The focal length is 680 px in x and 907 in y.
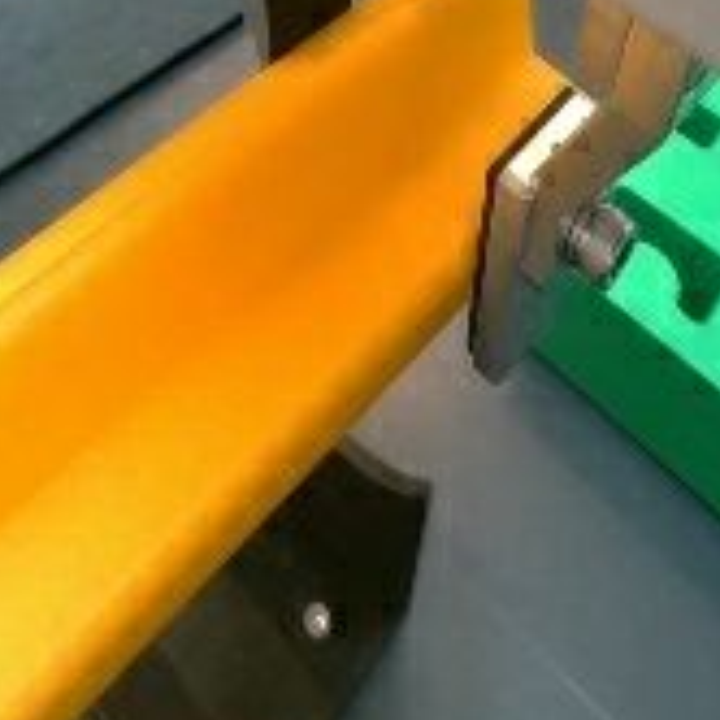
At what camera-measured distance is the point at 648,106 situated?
0.092 m

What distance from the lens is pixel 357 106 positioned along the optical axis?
4.90 inches

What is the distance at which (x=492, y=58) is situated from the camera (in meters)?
0.142

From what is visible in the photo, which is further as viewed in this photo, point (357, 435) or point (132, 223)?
point (357, 435)

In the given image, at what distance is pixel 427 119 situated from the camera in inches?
5.26

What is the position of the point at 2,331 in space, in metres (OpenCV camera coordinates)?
(-0.051, -0.003, 0.097)

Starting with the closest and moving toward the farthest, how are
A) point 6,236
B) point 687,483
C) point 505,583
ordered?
point 505,583 → point 687,483 → point 6,236

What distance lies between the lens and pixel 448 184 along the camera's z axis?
13.3 cm

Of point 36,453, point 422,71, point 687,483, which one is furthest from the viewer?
point 687,483

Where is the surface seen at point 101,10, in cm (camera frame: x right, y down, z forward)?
(-15.6, -15.8, 40.8)

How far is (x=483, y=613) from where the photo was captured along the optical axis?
27.5cm

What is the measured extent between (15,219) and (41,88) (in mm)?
63

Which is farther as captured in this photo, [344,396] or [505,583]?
[505,583]

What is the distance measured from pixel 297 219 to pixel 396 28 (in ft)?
0.115

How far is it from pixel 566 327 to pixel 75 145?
0.944ft

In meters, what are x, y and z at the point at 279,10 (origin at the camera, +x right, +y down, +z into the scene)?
(-0.016, -0.052, 0.133)

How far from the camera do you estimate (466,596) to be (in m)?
0.278

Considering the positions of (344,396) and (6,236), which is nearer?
(344,396)

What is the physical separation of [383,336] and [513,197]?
3.0 centimetres

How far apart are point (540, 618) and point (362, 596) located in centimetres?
7.3

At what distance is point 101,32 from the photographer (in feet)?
1.337

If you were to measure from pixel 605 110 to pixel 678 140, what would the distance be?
0.289m

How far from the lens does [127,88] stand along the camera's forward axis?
0.416m
